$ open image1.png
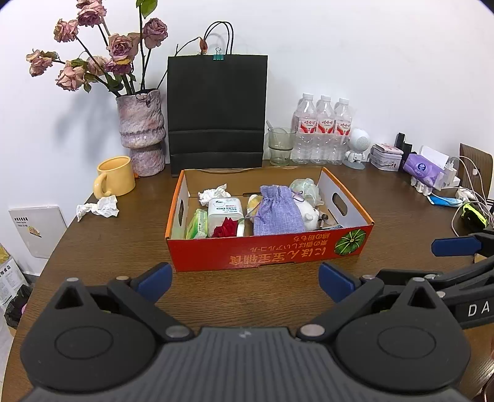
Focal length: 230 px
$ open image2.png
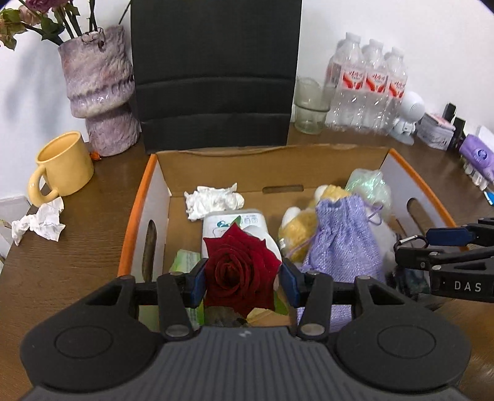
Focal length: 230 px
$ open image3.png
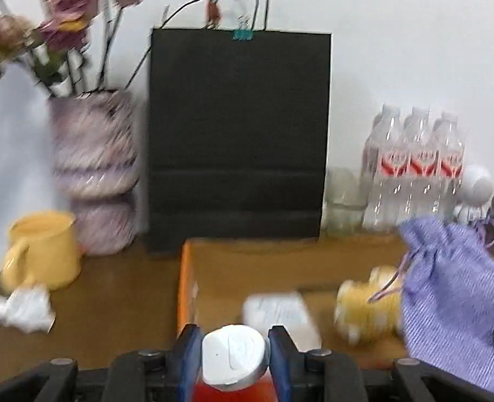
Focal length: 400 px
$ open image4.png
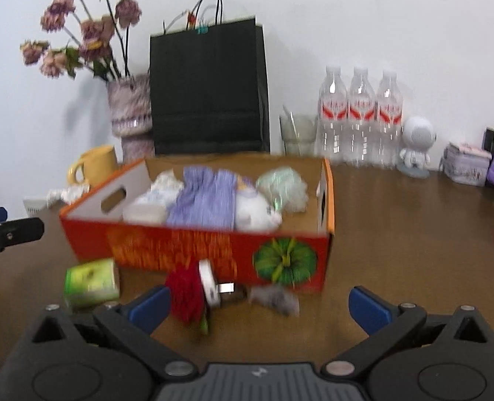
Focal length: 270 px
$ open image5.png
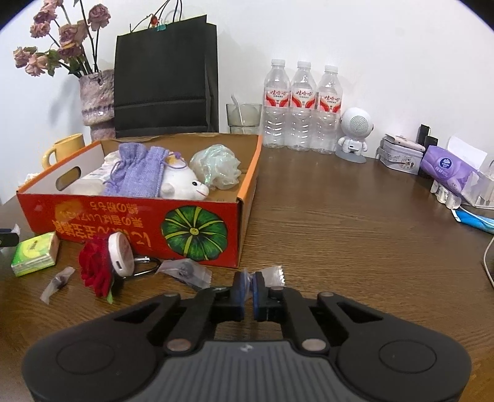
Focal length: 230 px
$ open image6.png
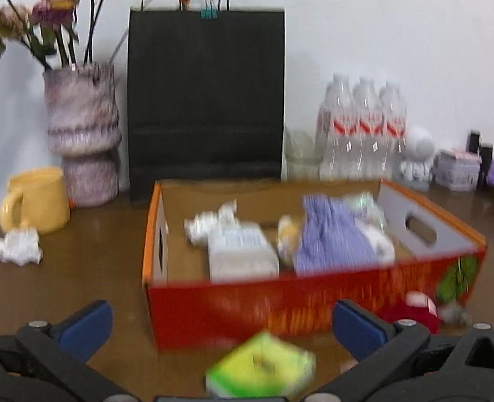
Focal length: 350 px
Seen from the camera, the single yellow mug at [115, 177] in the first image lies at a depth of 0.499 m.
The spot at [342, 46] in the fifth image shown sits 0.409 m from the camera.
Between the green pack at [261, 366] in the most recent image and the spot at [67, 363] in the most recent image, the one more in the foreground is the spot at [67, 363] in the most recent image.
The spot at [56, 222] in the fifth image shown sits 0.207 m from the camera.
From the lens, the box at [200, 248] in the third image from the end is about 0.253 m away.
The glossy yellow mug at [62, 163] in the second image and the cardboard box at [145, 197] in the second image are 0.202 m apart.
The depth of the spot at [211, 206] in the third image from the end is 0.320 m.
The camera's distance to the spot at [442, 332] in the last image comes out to 0.274 m.
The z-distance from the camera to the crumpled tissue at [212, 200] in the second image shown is 0.235 m.
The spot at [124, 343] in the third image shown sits 0.381 m from the camera.
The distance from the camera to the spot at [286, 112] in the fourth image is 0.628 m.
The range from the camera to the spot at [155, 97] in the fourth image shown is 0.565 m.
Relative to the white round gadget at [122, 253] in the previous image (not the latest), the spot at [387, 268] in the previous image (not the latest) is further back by 0.037 m.
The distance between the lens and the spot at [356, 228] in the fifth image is 0.268 m.
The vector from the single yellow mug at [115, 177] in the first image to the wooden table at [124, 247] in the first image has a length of 0.212 m.
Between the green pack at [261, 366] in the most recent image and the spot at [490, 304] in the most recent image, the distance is 0.283 m.
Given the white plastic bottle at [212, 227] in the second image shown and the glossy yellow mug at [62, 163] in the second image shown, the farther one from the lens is the glossy yellow mug.
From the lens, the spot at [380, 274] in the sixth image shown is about 0.260 m away.
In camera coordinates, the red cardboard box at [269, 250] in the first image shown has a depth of 0.335 m.
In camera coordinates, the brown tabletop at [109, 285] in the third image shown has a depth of 0.498 m.
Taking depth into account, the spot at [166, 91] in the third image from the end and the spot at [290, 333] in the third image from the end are 0.539 m apart.
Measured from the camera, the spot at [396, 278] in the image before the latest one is 0.198 m away.
